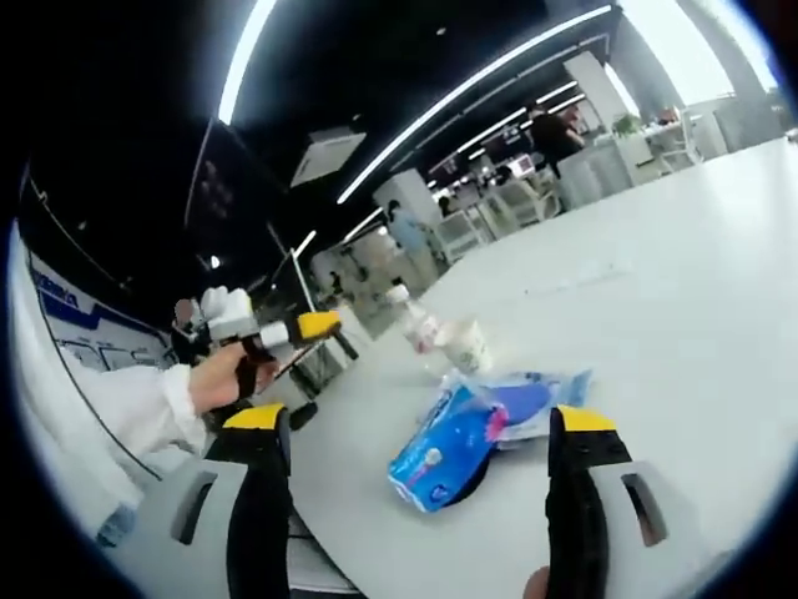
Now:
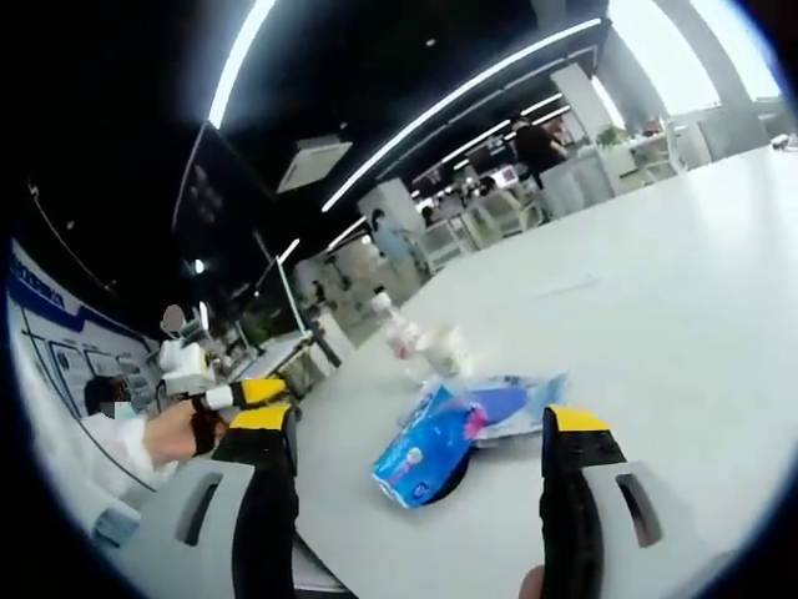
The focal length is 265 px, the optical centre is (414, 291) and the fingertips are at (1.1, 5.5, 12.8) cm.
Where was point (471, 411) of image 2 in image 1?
[493, 410]
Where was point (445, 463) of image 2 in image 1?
[465, 465]
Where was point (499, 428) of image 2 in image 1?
[521, 429]
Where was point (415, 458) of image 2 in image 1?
[434, 459]
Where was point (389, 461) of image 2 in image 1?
[406, 462]
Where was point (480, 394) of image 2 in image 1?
[501, 392]
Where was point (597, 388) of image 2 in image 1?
[621, 386]
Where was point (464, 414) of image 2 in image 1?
[485, 414]
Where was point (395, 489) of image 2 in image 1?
[412, 492]
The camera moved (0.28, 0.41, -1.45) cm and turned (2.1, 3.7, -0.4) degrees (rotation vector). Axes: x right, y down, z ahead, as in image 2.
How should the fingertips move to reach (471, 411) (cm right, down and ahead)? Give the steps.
In image 1: (493, 410)
Lens distortion: too large to triangulate
Depth ≈ 26.0 cm
Right of the camera ≈ 6.2 cm
Down from the camera ≈ 12.9 cm
From the fingertips = (right, down, depth) − fingertips = (6.2, 12.9, 26.0) − (1.1, 5.5, 12.8) = (5.1, 7.4, 13.2) cm
Would the fingertips close on that exact spot? no
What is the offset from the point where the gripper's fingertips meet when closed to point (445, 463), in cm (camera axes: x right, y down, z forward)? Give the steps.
In image 1: (465, 465)
Lens distortion: too large to triangulate
Depth ≈ 22.7 cm
Right of the camera ≈ 3.2 cm
Down from the camera ≈ 17.5 cm
From the fingertips = (right, down, depth) − fingertips = (3.2, 17.5, 22.7) − (1.1, 5.5, 12.8) = (2.1, 12.0, 9.9) cm
Would the fingertips close on that exact spot? no
